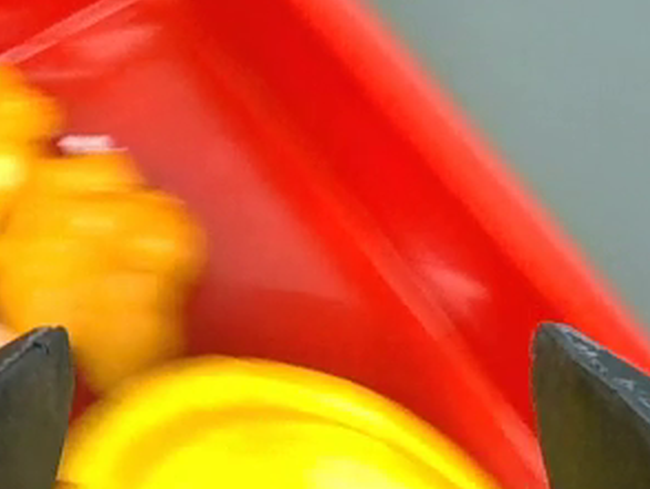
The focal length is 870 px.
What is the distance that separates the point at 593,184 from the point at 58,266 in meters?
0.212

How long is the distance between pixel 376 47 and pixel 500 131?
104 mm

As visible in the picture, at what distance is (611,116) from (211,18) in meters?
0.171

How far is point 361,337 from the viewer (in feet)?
1.041

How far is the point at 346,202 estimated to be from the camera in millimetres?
327

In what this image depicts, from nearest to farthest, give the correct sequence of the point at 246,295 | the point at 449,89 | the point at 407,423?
the point at 407,423, the point at 246,295, the point at 449,89

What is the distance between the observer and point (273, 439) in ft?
0.765

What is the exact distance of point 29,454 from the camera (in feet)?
0.410

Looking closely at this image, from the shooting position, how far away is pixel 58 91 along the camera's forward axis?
338mm

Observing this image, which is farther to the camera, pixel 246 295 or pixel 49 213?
pixel 246 295

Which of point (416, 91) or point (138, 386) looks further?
point (416, 91)

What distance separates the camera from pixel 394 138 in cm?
27.5

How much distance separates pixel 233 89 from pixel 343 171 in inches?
2.42

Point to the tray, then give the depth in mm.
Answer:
(295,3), 278 mm

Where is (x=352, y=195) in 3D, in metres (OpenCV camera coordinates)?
(0.010, -0.018, 0.322)

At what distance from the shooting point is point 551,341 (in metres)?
0.138

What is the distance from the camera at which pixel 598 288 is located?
254 millimetres

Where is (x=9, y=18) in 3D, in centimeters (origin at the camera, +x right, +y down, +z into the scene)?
(-12.1, -8.7, 32.5)
